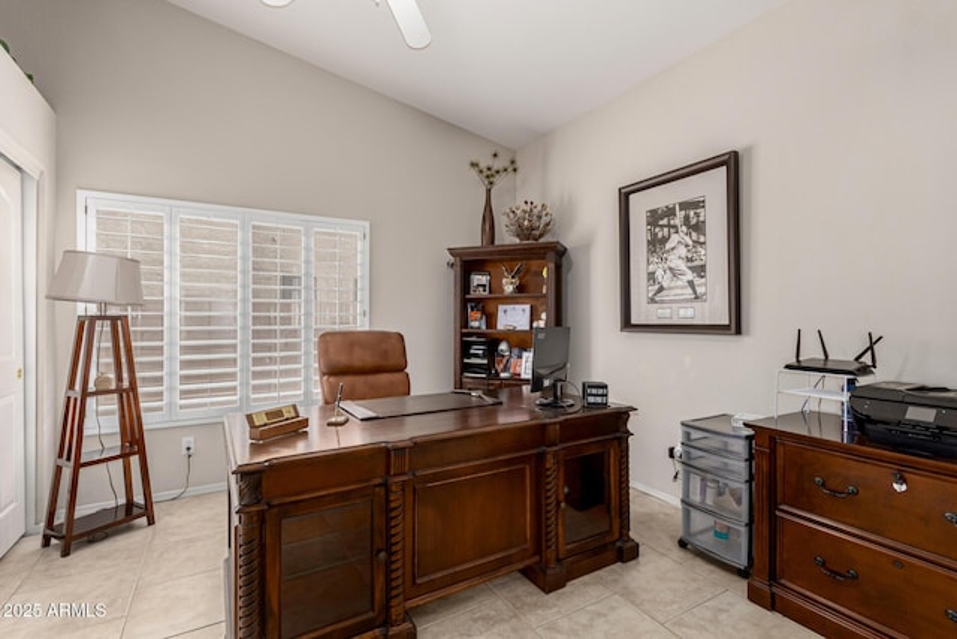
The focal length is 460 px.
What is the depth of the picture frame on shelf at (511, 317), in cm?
405.1
